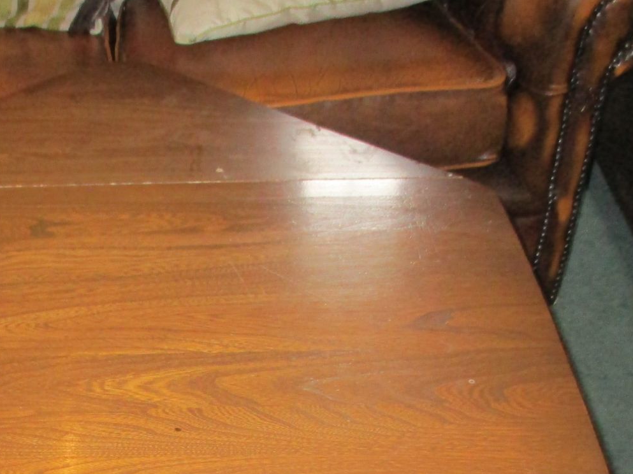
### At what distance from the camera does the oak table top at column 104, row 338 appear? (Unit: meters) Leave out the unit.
1.775

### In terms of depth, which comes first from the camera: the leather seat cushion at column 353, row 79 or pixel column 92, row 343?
pixel column 92, row 343

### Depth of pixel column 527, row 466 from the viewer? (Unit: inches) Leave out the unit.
63.1

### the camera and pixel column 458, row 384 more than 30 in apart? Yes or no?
yes

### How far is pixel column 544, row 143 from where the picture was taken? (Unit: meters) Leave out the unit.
2.404

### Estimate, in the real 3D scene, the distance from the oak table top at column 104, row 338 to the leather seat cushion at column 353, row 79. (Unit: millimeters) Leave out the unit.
824

